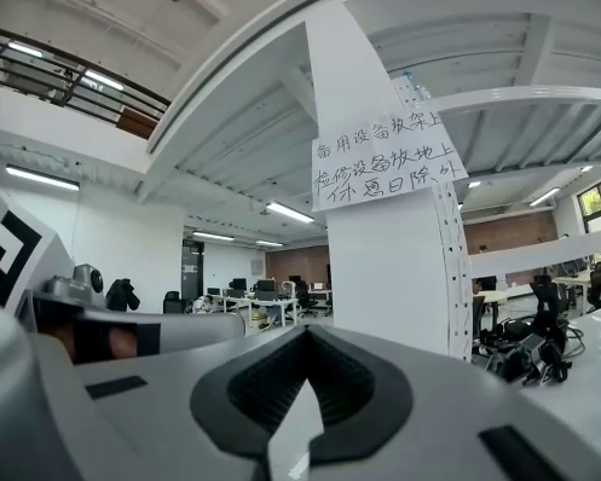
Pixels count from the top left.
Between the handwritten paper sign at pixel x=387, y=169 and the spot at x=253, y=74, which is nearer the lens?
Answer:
The handwritten paper sign at pixel x=387, y=169.
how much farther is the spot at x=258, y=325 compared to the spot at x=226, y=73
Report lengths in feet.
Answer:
11.3 ft.
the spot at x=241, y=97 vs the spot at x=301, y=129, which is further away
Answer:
The spot at x=301, y=129.
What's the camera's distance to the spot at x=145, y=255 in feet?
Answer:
8.6 ft.
